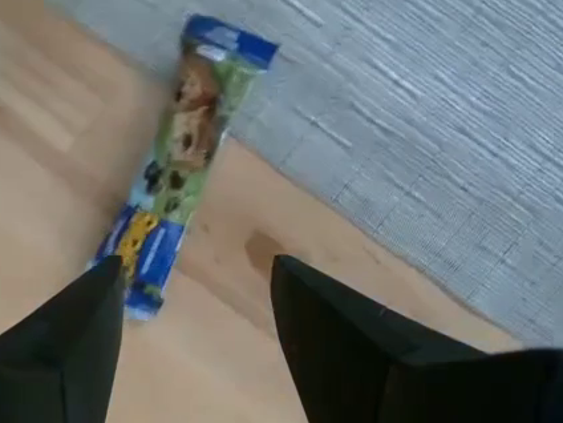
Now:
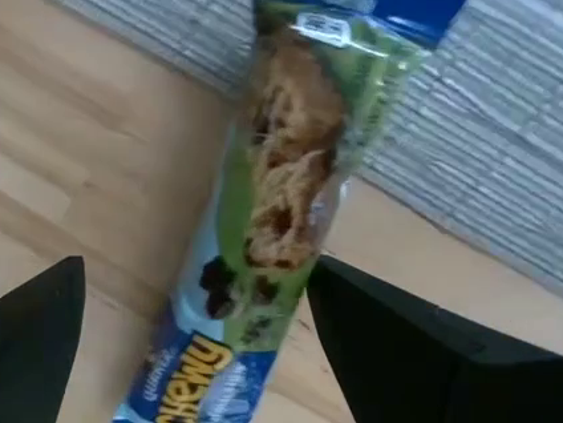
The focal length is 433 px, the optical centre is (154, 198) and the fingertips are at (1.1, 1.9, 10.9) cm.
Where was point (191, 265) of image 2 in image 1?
[139, 168]
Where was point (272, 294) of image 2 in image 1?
[181, 185]
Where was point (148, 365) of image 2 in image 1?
[108, 229]
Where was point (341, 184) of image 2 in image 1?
[219, 129]
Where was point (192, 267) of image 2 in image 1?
[140, 169]
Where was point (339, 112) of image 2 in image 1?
[218, 91]
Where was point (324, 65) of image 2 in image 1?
[211, 68]
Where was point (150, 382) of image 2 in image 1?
[109, 241]
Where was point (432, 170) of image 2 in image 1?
[273, 137]
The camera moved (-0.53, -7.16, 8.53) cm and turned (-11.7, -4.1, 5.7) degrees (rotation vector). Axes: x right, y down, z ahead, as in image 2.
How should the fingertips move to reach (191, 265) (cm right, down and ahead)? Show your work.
Same point in image 1: (139, 168)
Lens distortion: small
With the camera's turn undone = (139, 168) rotated by (11.7, 4.1, -5.7) degrees = (163, 77)
Shift in y = 77 - 265 = -188 px
Pixels from centre = 77 - 198 = -121 px
Depth = (focal length * move down - pixels from centre * move ahead) / shift = (433 * (-7.16) - (-121) * 8.53) / (-188) = (-3100.28 - (-1032.13)) / (-188) = -2068.15 / (-188) = 11.0 cm
Right of the camera = (x - centre x) * depth / focal length = (191 - 154) * 11.0 / 433 = 0.9 cm
Down from the camera = (y - centre y) * depth / focal length = (265 - 198) * 11.0 / 433 = 1.7 cm
Offset = (right, down, depth) - fingertips = (0.9, 1.7, 11.0) - (1.1, 1.9, 10.9) = (-0.2, -0.2, 0.1) cm
If I closed now, would that point be between the fingertips? yes
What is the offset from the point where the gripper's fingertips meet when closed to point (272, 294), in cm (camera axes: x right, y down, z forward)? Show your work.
Same point in image 1: (181, 185)
Lens distortion: small
With the camera's turn undone = (181, 185) rotated by (11.7, 4.1, -5.7) degrees = (208, 90)
Shift in y = 90 - 294 = -204 px
Pixels from centre = 90 - 198 = -108 px
Depth = (focal length * move down - pixels from centre * move ahead) / shift = (433 * (-7.16) - (-108) * 8.53) / (-204) = (-3100.28 - (-921.24)) / (-204) = -2179.04 / (-204) = 10.7 cm
Right of the camera = (x - centre x) * depth / focal length = (272 - 154) * 10.7 / 433 = 2.9 cm
Down from the camera = (y - centre y) * depth / focal length = (294 - 198) * 10.7 / 433 = 2.4 cm
Offset = (right, down, depth) - fingertips = (2.9, 2.4, 10.7) - (1.1, 1.9, 10.9) = (1.8, 0.5, -0.2) cm
If I closed now, would that point be between the fingertips? yes
